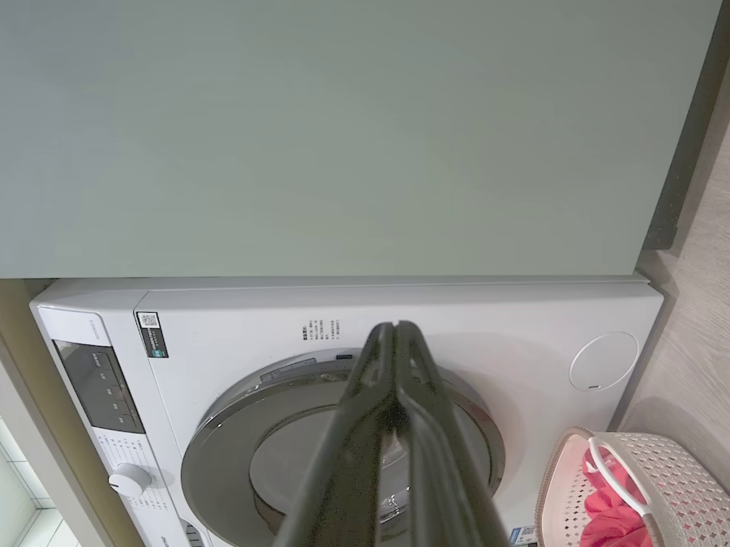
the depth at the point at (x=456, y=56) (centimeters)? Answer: 41.6 cm
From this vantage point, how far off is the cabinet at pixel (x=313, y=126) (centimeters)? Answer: 43.5 cm
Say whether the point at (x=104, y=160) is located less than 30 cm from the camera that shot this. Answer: no
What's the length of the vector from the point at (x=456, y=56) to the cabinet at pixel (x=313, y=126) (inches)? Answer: 6.4 in
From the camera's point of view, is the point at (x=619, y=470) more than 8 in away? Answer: yes
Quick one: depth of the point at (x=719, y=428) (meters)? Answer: 0.469 m
